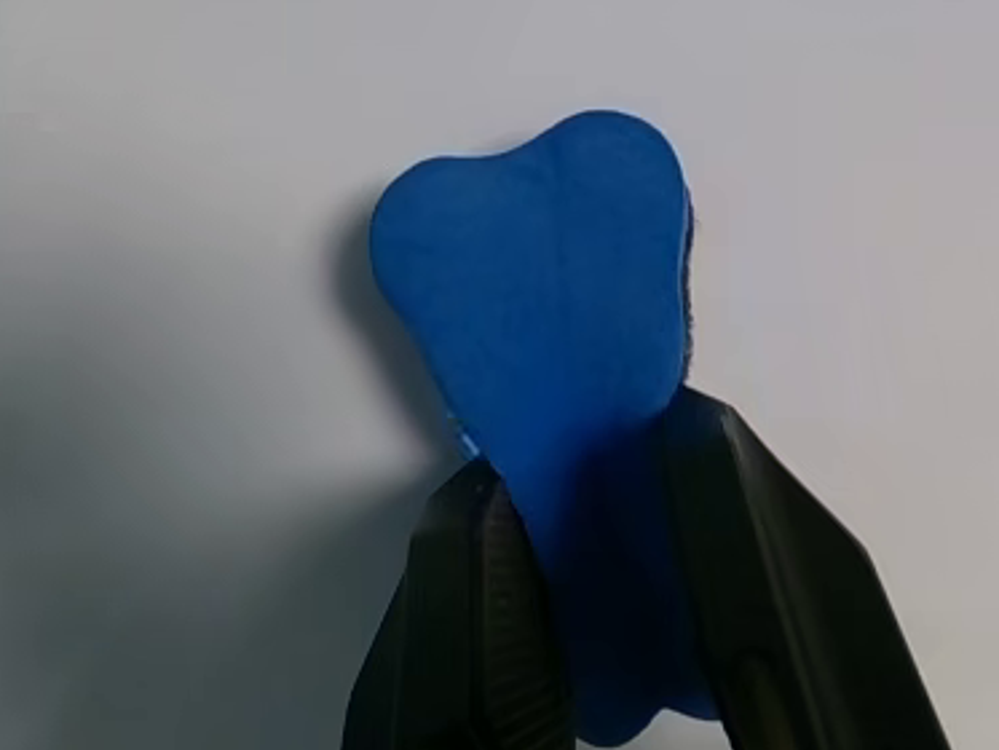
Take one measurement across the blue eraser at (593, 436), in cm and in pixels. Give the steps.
True span ≈ 7.3 cm
Opposite edges: (505, 150), (678, 711)
Span in the image = √((678 − 505)² + (711 − 150)²) = 587 px
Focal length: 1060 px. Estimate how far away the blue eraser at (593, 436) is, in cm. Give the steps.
Depth = focal length × true span / span in the image = 1060 × 7.3 / 587 = 13.2 cm
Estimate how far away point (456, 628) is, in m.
0.098
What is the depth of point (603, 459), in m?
0.128
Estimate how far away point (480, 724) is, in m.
0.089
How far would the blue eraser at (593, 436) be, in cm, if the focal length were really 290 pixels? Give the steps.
Depth = focal length × true span / span in the image = 290 × 7.3 / 587 = 3.6 cm
